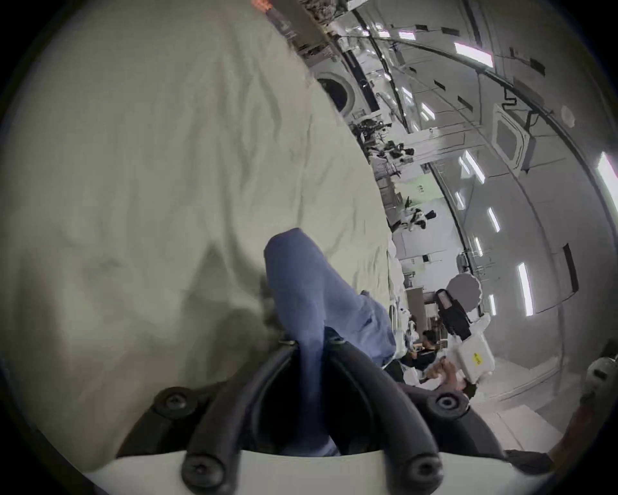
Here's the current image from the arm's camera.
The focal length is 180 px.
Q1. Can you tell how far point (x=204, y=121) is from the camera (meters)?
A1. Close to 0.114 meters.

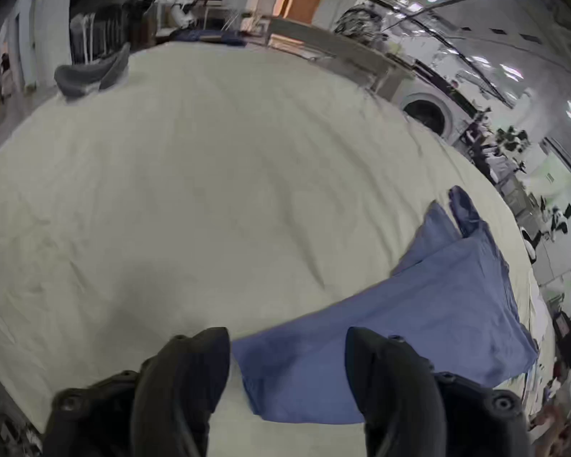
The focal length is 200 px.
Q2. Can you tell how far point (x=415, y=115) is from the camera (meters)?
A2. Close to 1.105 meters.

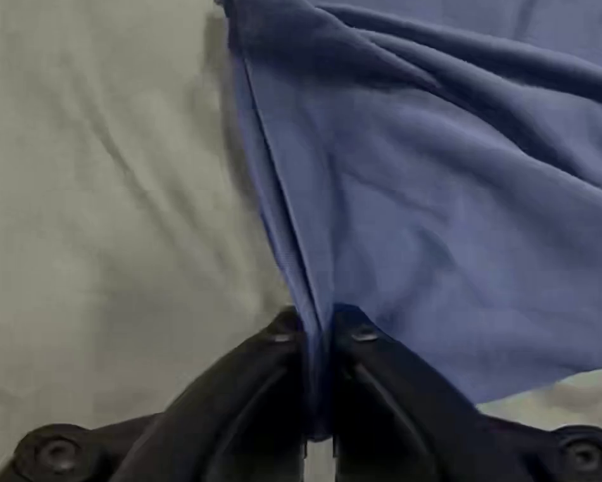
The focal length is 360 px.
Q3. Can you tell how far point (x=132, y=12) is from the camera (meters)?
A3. Close to 0.132 meters.

